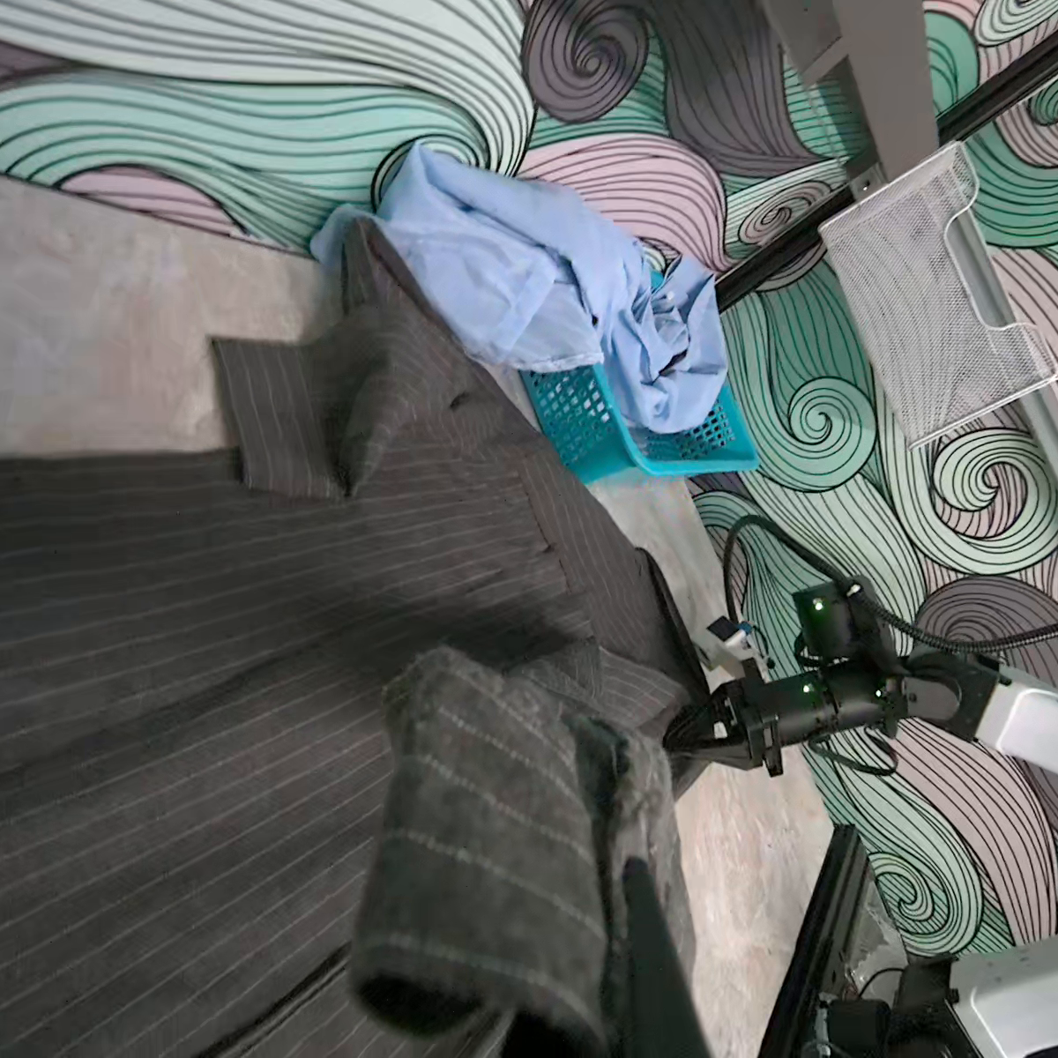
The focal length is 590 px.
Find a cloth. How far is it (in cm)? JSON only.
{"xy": [532, 273], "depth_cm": 49.5}
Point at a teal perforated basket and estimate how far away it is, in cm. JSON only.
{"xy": [603, 446], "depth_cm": 56.6}
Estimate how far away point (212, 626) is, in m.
0.31
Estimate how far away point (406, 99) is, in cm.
40.9
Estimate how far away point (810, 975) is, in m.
0.61
